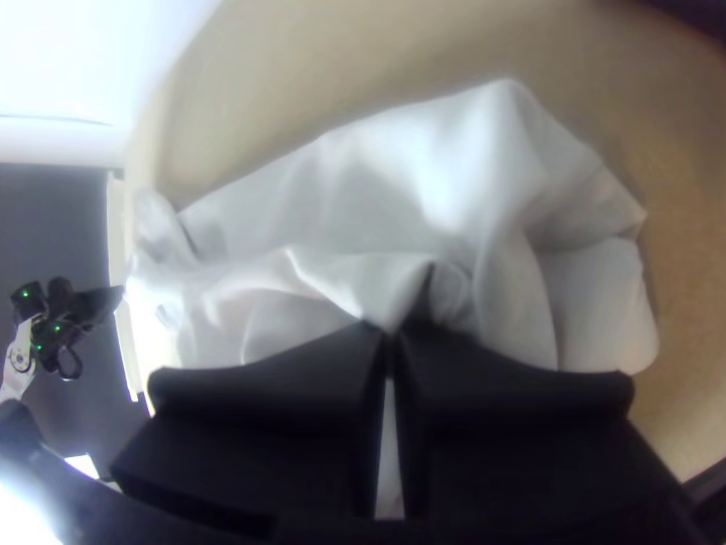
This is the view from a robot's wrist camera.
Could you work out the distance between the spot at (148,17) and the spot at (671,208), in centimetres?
The distance is about 78.8 centimetres.

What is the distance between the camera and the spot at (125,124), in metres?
The camera is 0.909 metres from the spot at (125,124).

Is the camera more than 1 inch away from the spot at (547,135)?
Yes.

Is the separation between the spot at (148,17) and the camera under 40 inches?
Yes.

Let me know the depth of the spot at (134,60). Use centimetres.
About 56.6 centimetres from the camera.

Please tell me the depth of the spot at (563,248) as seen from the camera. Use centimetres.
It's about 9.8 centimetres away.

